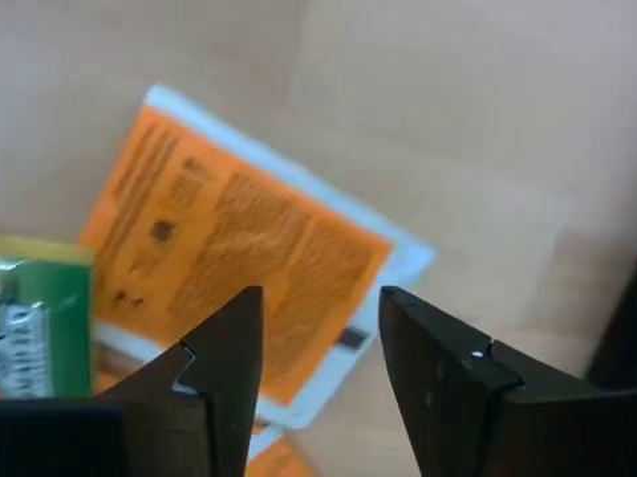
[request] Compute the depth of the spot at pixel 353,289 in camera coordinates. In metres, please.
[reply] 0.119 m
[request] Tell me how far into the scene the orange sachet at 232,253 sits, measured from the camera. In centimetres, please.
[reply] 11.1 cm
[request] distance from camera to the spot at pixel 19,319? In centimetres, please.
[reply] 10.0 cm
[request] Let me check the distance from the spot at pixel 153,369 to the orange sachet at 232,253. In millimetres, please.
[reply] 49 mm
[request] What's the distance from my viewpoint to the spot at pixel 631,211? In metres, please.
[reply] 0.131 m
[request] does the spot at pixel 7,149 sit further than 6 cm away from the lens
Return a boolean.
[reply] true
